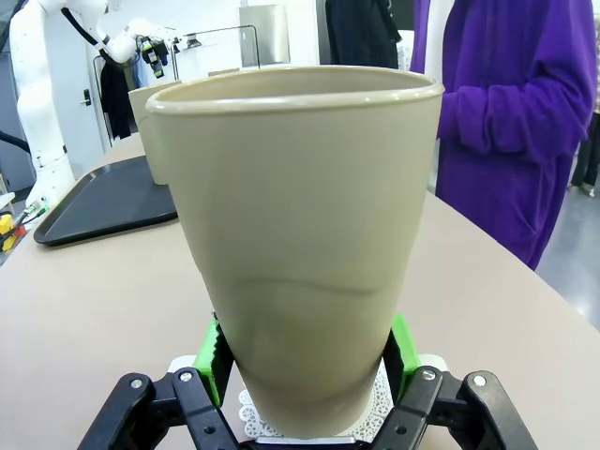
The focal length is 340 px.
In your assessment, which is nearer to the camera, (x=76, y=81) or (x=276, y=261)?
(x=276, y=261)

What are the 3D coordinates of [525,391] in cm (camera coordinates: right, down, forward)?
(13.3, 9.6, 16.0)

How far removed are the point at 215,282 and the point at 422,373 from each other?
66mm

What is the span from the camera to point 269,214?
0.213ft

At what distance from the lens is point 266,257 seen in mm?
72

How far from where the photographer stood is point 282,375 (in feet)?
0.34

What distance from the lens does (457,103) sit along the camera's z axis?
45.1cm

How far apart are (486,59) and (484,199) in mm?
234

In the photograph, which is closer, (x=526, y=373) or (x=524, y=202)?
(x=526, y=373)

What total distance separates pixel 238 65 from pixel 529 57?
3.93 m

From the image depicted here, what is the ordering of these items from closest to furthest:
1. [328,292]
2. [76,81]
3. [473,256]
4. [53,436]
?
[328,292], [53,436], [473,256], [76,81]

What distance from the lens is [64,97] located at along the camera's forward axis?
311.4 centimetres

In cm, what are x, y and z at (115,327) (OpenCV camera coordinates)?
(-15.3, 7.6, 23.8)

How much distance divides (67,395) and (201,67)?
412.9 centimetres

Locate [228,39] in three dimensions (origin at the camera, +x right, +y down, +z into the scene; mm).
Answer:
(-919, -2308, 3535)

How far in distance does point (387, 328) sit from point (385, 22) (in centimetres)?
237.4

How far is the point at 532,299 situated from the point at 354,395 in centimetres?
19.7

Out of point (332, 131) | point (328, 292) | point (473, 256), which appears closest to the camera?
point (332, 131)

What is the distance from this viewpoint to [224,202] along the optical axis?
65 mm

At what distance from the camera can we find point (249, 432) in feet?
0.53

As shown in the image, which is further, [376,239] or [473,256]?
[473,256]

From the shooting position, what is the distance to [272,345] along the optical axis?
0.306 ft

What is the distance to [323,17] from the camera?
376.4 cm
